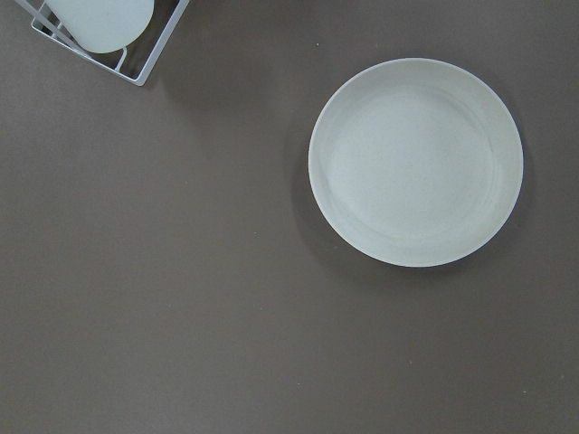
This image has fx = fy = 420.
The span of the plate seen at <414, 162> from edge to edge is 8 in.
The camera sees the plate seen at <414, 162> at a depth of 17 in.
